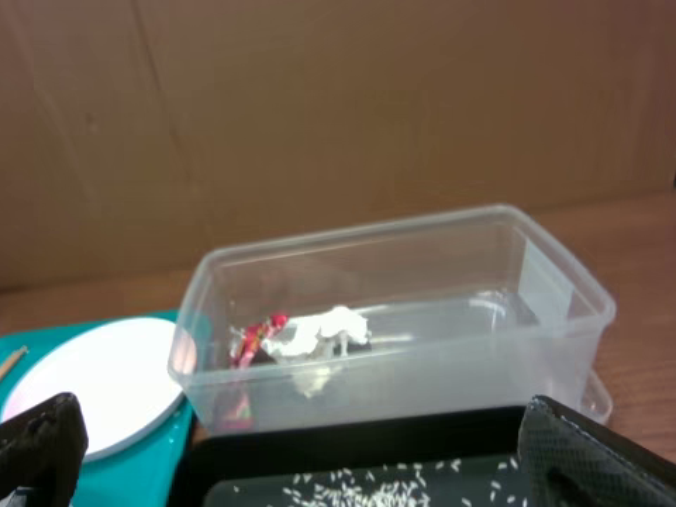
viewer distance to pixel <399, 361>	323 mm.
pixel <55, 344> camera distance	527 mm.
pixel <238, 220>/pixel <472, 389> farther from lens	Pixel <238, 220>.
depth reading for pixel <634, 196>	672 mm.
